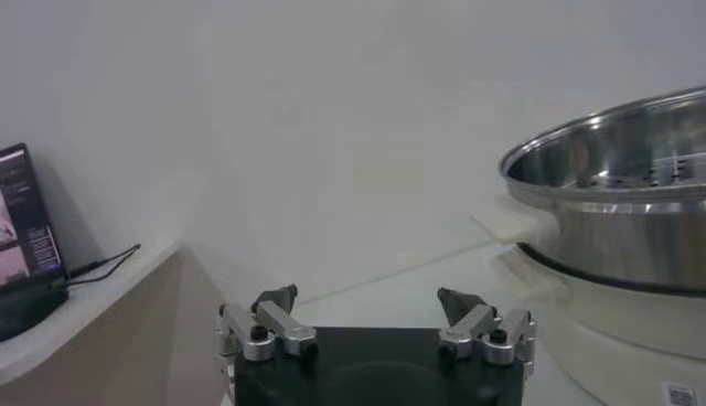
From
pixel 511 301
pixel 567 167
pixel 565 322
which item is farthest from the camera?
pixel 511 301

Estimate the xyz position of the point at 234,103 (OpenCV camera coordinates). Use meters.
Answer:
(-0.200, -0.178, 0.613)

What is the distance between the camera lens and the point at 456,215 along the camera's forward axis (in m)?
0.645

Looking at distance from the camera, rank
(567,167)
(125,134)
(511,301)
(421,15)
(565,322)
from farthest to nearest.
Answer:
(125,134), (421,15), (511,301), (567,167), (565,322)

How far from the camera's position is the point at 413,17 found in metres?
0.576

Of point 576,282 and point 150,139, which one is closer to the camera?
point 576,282

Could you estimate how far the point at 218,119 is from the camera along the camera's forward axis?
2.038 feet

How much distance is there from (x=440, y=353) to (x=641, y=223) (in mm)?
179

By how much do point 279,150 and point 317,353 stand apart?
0.517 metres

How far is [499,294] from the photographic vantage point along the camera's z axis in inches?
20.81

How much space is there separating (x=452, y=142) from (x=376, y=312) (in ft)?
1.012

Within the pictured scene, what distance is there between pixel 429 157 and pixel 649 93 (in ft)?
1.261

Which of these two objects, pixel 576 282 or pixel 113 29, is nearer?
pixel 576 282

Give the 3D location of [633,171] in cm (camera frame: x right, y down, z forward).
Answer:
(32.7, -4.3, 42.0)

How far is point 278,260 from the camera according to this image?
2.232ft

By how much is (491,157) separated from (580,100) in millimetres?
175

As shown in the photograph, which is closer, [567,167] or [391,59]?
[567,167]

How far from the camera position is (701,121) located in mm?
396

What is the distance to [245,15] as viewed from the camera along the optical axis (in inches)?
22.84

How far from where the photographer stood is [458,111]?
1.977ft

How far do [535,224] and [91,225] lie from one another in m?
0.751

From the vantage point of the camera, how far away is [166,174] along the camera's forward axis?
2.134 ft

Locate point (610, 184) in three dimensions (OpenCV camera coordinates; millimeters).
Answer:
(297, -28, 416)
